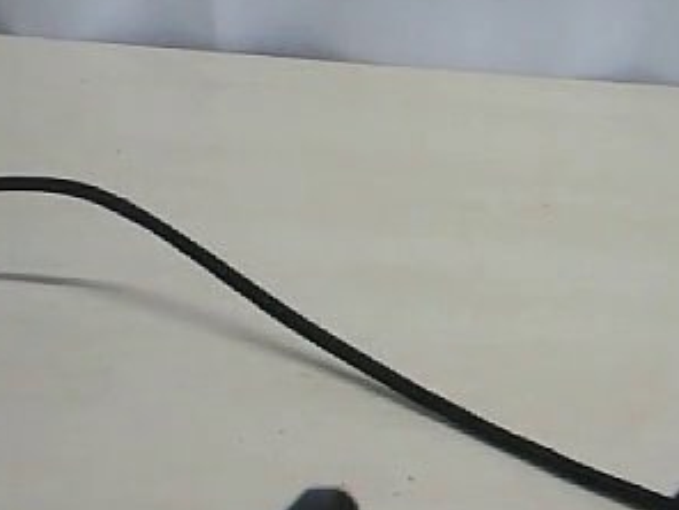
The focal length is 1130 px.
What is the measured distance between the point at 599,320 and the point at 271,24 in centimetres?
32.8

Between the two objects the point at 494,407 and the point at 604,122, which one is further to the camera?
the point at 604,122

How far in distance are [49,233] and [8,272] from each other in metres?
0.034

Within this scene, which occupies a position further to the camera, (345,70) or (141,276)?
(345,70)

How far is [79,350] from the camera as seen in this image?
0.467 meters

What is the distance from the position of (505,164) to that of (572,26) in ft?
0.432

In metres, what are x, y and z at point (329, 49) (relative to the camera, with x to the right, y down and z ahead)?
(-0.006, -0.128, 0.720)

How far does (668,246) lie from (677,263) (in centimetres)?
1.4

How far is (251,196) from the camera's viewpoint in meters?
0.573

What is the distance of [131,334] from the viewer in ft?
1.562

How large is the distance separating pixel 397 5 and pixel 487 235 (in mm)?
213

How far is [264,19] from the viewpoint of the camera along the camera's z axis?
71.7 cm

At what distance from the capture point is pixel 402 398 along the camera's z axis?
1.445ft

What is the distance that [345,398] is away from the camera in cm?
44.1

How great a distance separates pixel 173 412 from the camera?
0.435m

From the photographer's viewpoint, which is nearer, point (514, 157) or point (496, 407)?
point (496, 407)

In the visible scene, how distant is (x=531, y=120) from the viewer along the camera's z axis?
65.7cm

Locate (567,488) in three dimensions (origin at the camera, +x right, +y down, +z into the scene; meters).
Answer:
(0.081, 0.084, 0.396)

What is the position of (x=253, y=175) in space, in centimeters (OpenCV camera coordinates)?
(-4.3, -4.0, 59.2)

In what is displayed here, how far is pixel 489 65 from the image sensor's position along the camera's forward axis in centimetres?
70.9

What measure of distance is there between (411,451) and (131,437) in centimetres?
10.2
